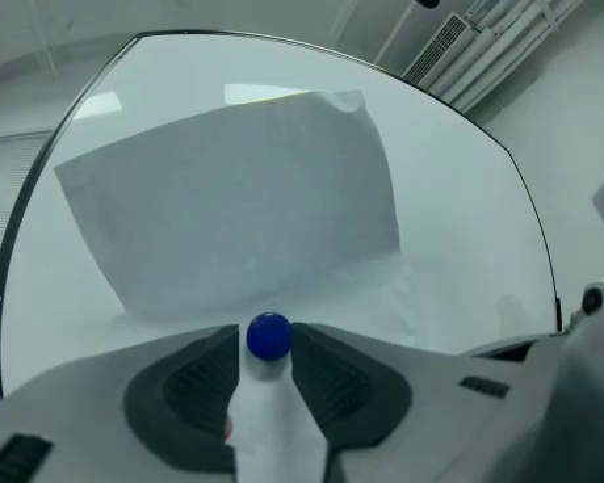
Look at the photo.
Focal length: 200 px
The z-distance from the camera to point (218,61) is 18.5 centimeters.
Of point (436,273) and point (149,231), the one in front from the camera's view is point (149,231).
Out of point (173,238) and point (364,268), the one further from the camera is point (364,268).
